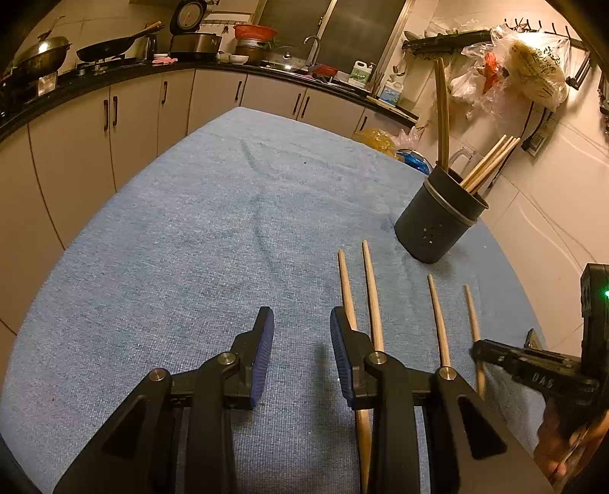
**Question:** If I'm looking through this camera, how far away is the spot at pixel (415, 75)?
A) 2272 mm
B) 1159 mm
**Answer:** B)

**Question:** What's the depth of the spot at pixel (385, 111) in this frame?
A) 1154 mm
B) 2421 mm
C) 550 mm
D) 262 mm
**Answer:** A)

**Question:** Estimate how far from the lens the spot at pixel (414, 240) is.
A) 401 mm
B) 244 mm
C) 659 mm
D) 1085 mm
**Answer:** B)

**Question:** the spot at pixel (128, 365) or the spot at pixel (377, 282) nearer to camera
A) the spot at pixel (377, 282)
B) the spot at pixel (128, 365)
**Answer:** B)

